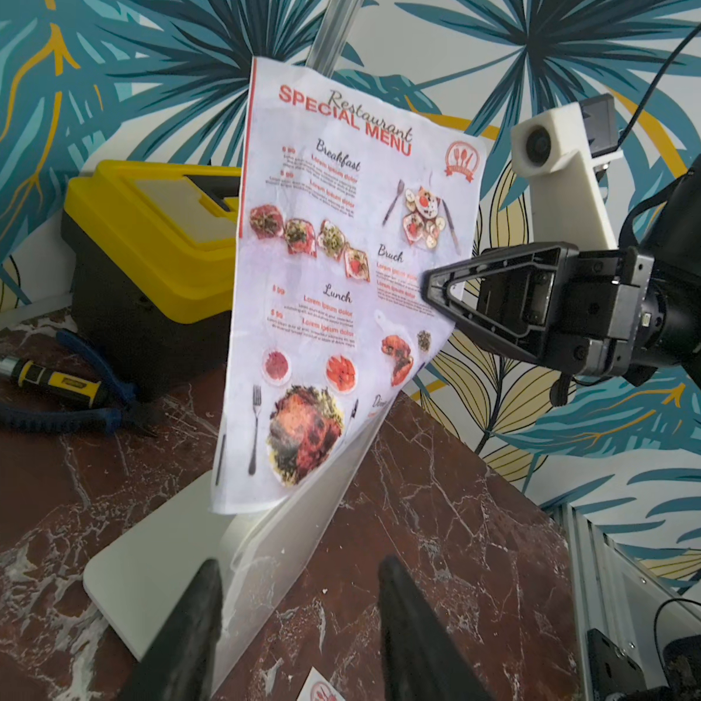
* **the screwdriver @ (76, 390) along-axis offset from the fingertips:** 252mm
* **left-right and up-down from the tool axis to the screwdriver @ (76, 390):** Left 210mm, down 111mm
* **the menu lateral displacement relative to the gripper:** Right 30mm
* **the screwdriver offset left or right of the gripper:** Left 210mm
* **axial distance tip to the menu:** 146mm
